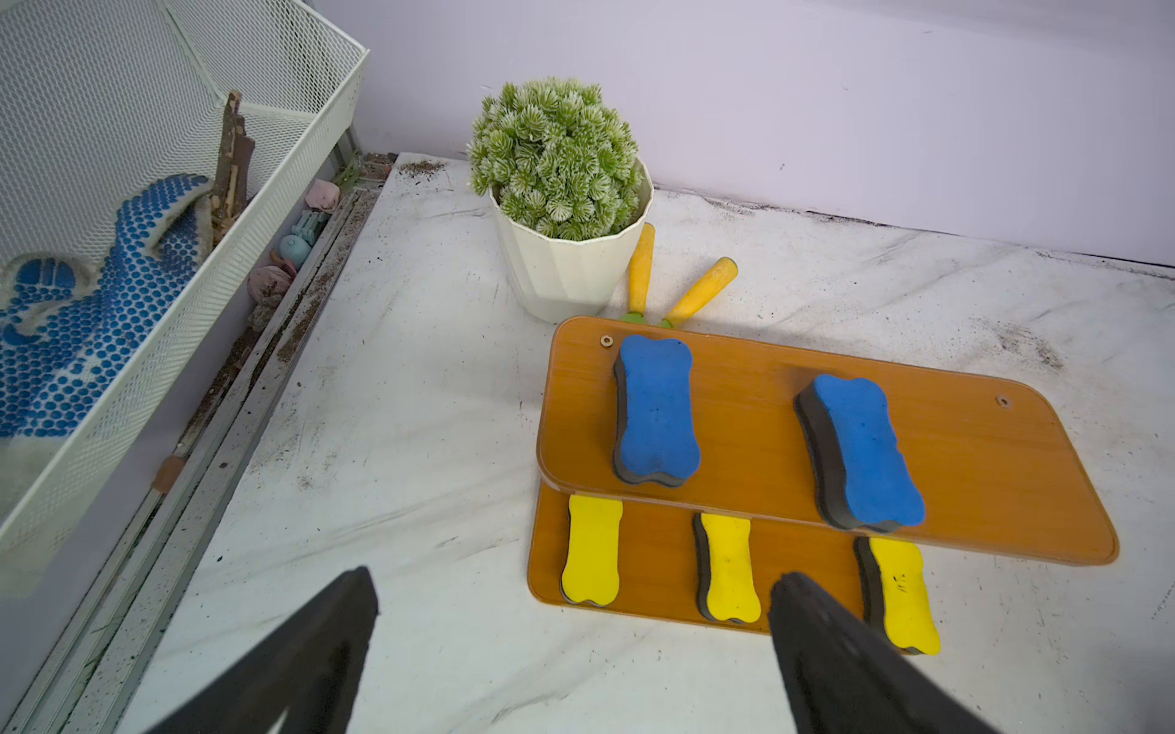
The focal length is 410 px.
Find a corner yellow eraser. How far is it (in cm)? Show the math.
Pixel: (899, 615)
Endpoints: (865, 603), (927, 589)
Apparent size = sqrt((927 - 865)^2 + (603 - 589)^2) = 64 px
True size ≈ 4.4 cm
Depth = focal length * true size / apparent size = 410 * 4.4 / 64 = 28.2 cm
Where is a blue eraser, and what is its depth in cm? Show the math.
Pixel: (655, 454)
Endpoints: (656, 481), (657, 340)
Apparent size = sqrt((657 - 656)^2 + (481 - 340)^2) = 141 px
True size ≈ 6.8 cm
Depth = focal length * true size / apparent size = 410 * 6.8 / 141 = 19.8 cm
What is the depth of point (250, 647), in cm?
26.9
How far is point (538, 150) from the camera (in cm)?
30.8
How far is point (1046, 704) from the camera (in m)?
0.295
